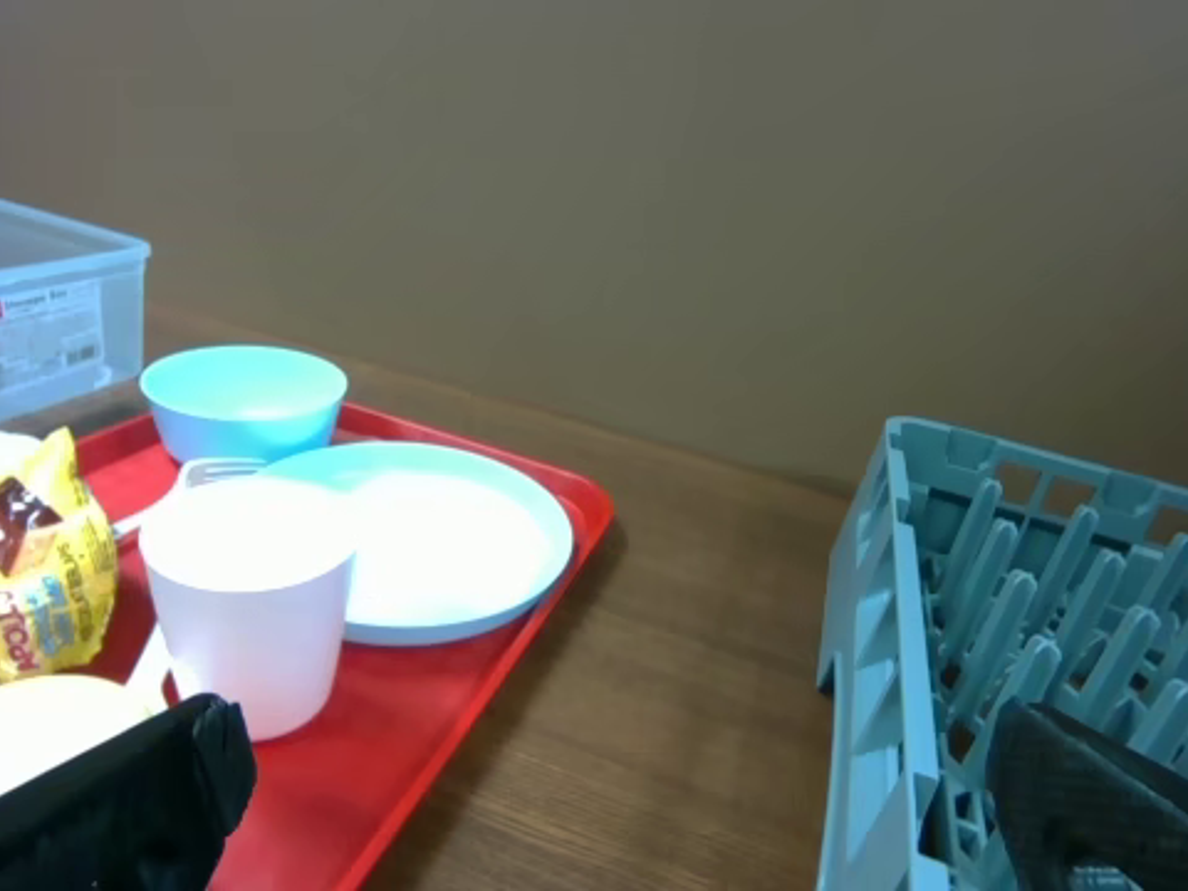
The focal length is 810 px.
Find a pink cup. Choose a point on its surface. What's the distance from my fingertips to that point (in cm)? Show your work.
Where the fingertips would meet: at (619, 738), depth ≈ 9.5 cm
Pink cup: at (246, 607), depth ≈ 27.2 cm
Ahead = object depth - fingertip depth = 27.2 - 9.5 = 17.7 cm
Right of the fingertips ≈ -12.7 cm
Down from the fingertips ≈ 2.1 cm
Total distance = sqrt(ahead^2 + right^2 + down^2) = sqrt(17.7^2 + (-12.7)^2 + 2.1^2) = 21.9 cm
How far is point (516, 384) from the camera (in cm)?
66.5
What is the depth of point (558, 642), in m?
0.407
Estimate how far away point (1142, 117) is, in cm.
48.3
